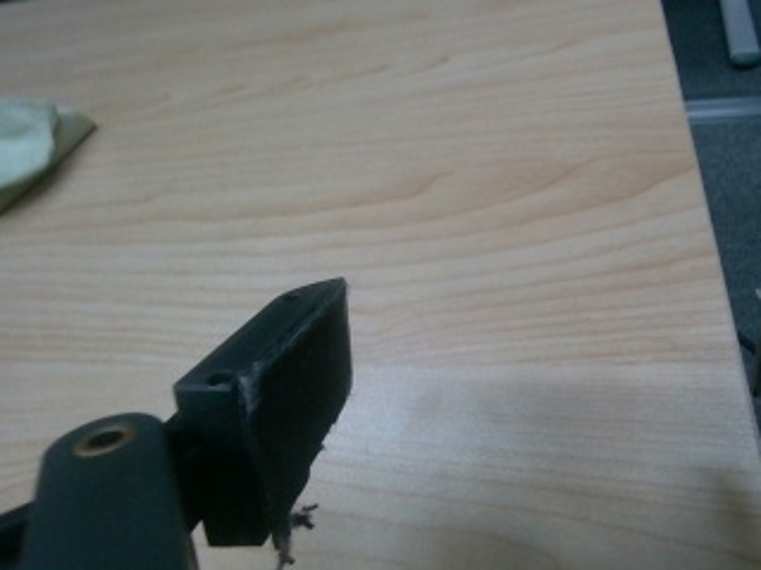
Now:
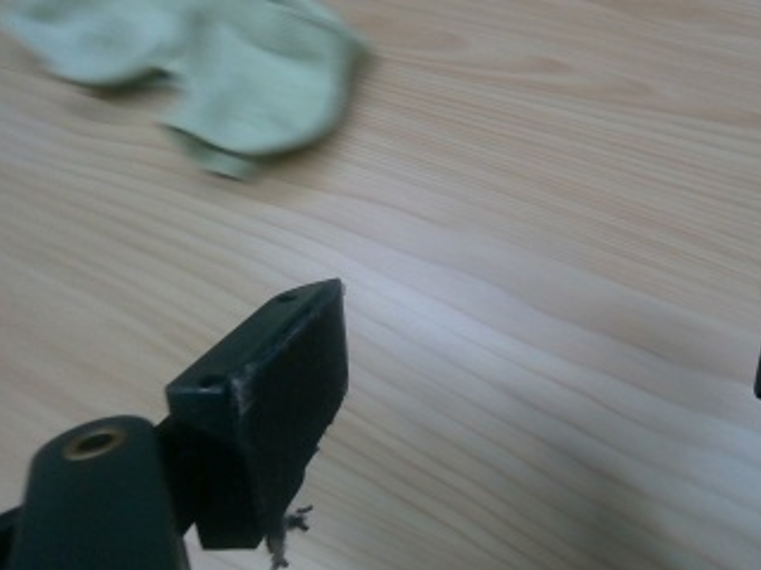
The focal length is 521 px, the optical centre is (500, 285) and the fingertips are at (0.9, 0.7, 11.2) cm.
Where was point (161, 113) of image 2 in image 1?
out of view
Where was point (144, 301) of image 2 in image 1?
out of view
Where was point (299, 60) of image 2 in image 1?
[17, 136]
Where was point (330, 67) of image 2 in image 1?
[41, 130]
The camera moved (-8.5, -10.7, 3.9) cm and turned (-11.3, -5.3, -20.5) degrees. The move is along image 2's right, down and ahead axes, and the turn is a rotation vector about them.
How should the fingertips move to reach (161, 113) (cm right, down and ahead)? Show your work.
In image 1: out of view, so can't triangulate
Depth ≈ 21.7 cm
Right of the camera ≈ -14.3 cm
Down from the camera ≈ -7.3 cm
From the fingertips = (right, down, depth) - fingertips = (-14.3, -7.3, 21.7) - (0.9, 0.7, 11.2) = (-15.2, -8.0, 10.5) cm
Would closing now pinch that exact spot? no
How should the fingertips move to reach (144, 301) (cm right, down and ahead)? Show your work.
In image 1: out of view, so can't triangulate
Depth ≈ 16.8 cm
Right of the camera = (x - centre x) × depth / focal length = (144 - 500) × 16.8 / 521 = -11.5 cm
Down from the camera = (y - centre y) × depth / focal length = (301 - 285) × 16.8 / 521 = 0.5 cm
From the fingertips = (right, down, depth) - fingertips = (-11.5, 0.5, 16.8) - (0.9, 0.7, 11.2) = (-12.4, -0.2, 5.6) cm
Would closing now pinch that exact spot? no
